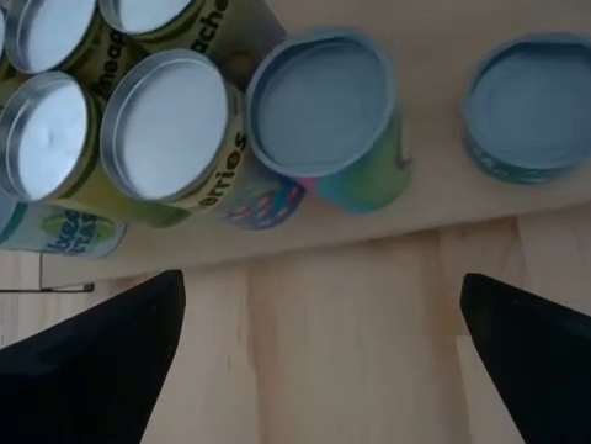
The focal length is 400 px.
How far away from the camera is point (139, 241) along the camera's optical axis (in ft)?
1.004

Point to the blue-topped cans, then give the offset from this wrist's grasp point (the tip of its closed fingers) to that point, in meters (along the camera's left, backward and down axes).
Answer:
[319, 105], offset (0.000, -0.066, -0.071)

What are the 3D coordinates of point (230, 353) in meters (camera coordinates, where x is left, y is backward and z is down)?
(0.050, -0.307, 0.102)

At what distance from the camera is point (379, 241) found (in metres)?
0.282

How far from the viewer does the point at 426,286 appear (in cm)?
26.6

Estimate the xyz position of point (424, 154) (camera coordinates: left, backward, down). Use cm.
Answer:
(-7.8, -24.2, -4.1)

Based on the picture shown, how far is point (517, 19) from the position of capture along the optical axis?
242 mm

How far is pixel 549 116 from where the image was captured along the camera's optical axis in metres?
0.198

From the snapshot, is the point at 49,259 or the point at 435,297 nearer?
the point at 435,297

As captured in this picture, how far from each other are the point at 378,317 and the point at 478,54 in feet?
0.586

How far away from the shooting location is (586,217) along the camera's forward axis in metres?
0.240

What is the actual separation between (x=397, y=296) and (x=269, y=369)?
10.9cm

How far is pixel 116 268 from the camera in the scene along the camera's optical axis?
0.308 metres

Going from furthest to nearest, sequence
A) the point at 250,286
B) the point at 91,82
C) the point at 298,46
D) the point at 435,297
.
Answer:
1. the point at 250,286
2. the point at 435,297
3. the point at 91,82
4. the point at 298,46

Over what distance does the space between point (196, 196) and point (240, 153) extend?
28 mm

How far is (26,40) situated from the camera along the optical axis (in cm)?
23.6

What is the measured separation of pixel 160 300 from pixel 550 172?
194mm

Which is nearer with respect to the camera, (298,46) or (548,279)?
(298,46)
